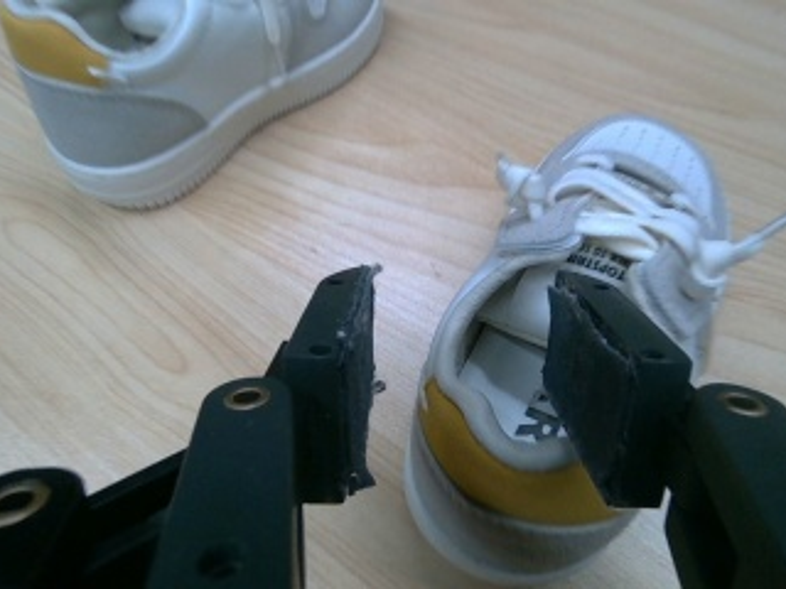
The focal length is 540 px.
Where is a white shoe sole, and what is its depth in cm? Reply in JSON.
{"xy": [143, 185], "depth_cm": 19.6}
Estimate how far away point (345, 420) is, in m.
0.076
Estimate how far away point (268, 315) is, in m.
0.188
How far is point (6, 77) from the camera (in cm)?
25.0
